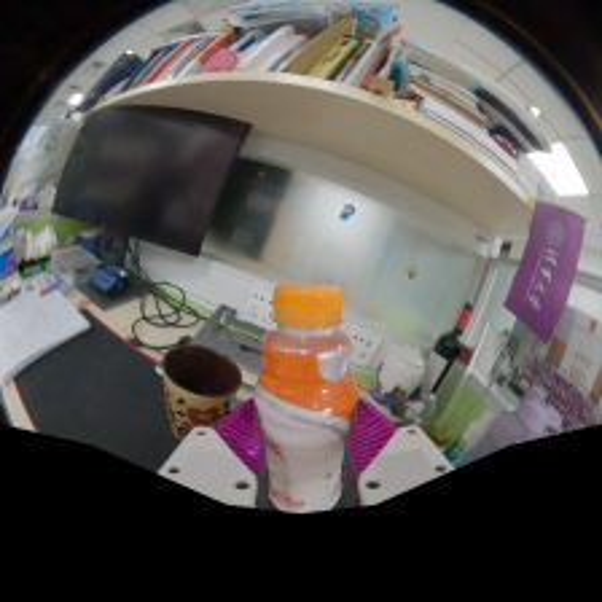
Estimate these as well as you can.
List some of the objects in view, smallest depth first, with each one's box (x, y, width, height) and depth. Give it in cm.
1. brown patterned cup: [161, 344, 81, 94], 27.0 cm
2. dark wine bottle: [430, 304, 43, 88], 44.3 cm
3. black cable: [126, 245, 78, 107], 45.5 cm

